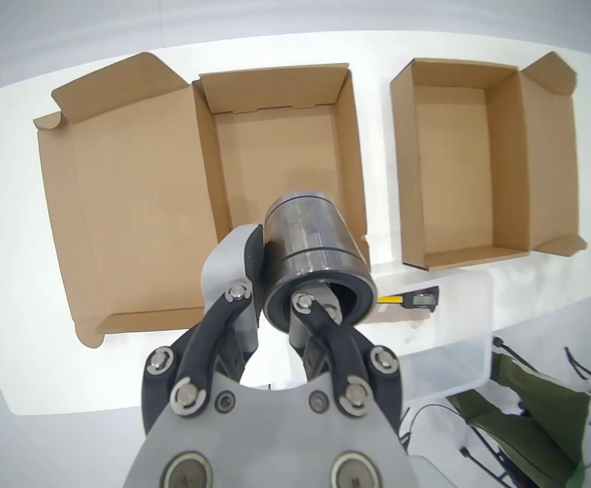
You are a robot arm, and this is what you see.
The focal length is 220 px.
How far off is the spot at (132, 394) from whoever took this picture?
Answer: Relative to the camera, the spot at (132, 394) sits at a depth of 15.3in.
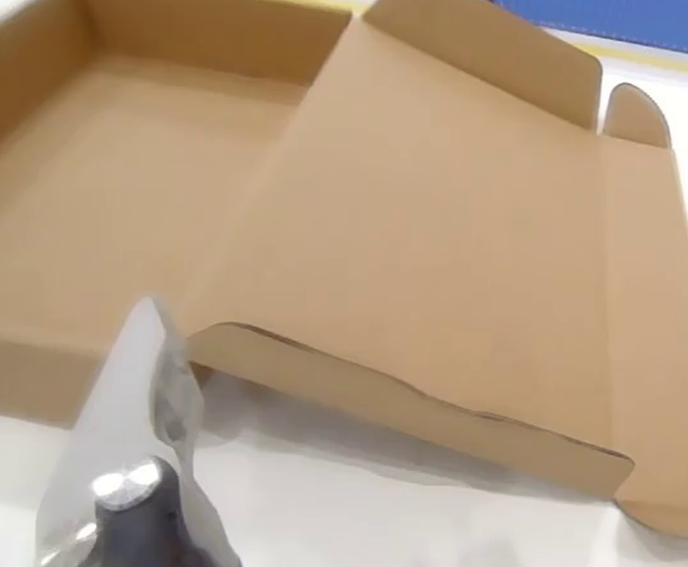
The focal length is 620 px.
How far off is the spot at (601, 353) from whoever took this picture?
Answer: Relative to the camera, the spot at (601, 353) sits at a depth of 12.4in.
